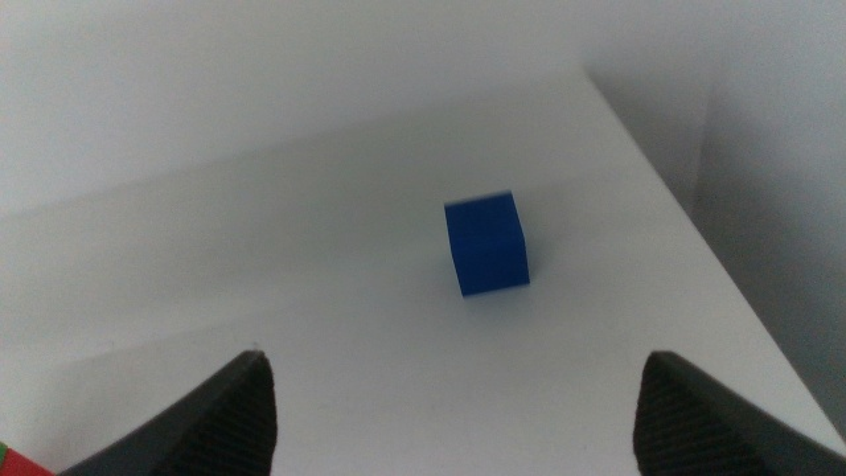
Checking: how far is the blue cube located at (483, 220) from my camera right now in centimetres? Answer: 40.3 centimeters.
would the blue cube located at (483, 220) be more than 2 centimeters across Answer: Yes.
